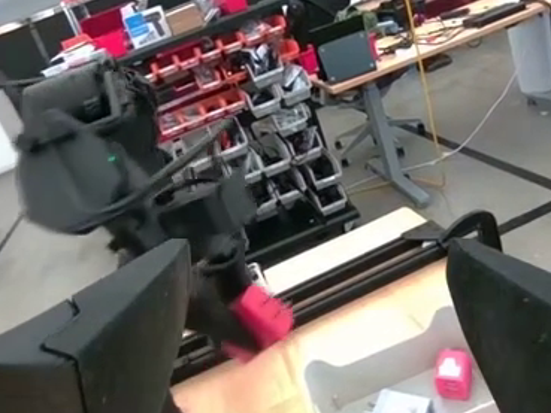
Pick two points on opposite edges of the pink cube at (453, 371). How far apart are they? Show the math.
True size ≈ 5.1 cm
Endpoints: (453, 349), (453, 398)
Size in pixels = 398 − 349 = 49 px
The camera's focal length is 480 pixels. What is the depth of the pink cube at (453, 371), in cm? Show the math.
Distance = focal length × true size / size in pixels = 480 × 5.1 / 49 = 50.0 cm
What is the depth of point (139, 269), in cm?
8.6
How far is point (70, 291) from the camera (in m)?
2.884
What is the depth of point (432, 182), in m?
2.727
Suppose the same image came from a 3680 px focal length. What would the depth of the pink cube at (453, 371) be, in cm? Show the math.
Distance = focal length × true size / size in pixels = 3680 × 5.1 / 49 = 383.0 cm
